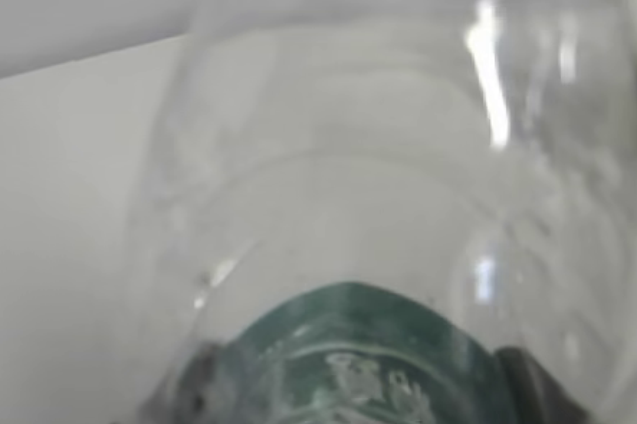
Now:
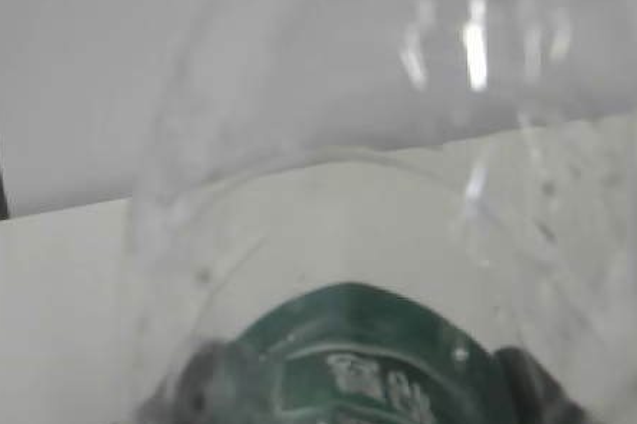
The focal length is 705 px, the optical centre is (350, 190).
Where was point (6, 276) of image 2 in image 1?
out of view
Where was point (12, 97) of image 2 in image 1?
out of view
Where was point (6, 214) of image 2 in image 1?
out of view
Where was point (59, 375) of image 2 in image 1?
out of view
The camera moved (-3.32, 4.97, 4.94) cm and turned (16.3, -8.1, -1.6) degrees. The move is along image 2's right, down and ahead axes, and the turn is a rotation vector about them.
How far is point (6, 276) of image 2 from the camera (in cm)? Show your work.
In image 1: out of view, so can't triangulate
Estimated depth ≈ 23.3 cm
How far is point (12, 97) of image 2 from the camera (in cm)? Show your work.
In image 1: out of view, so can't triangulate
Estimated depth ≈ 25.2 cm
